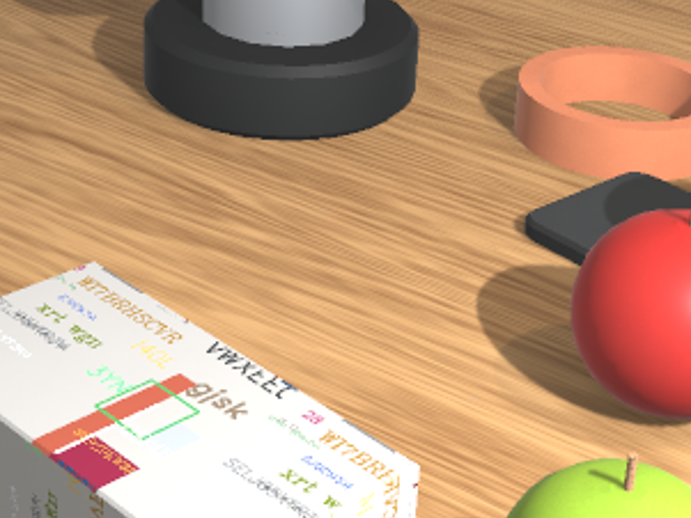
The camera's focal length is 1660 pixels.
> From the camera's point of view, how much farther is pixel (515, 225) than the box @ (150, 512)?
29.6 cm farther.
> What's the depth to pixel (210, 234)?
Close to 64.2 cm.
> How far off is pixel (416, 356) from whoever took this picture?
Looks like 57.3 cm.
> How far away does pixel (634, 333) sit from the point where this was shot?
About 51.5 cm.
> Tell me how far into the scene pixel (301, 434) sits, measured from the camera.
I'd say 39.4 cm.
> Taking 87 cm as the threshold, is pixel (90, 280) beyond it from the camera? Yes or no?
no
> what depth is pixel (682, 69) at
Pixel (682, 69) sits about 75.2 cm away.
> I'm wondering how far the box @ (150, 512) is from pixel (634, 333).
Around 20.2 cm, point to point.
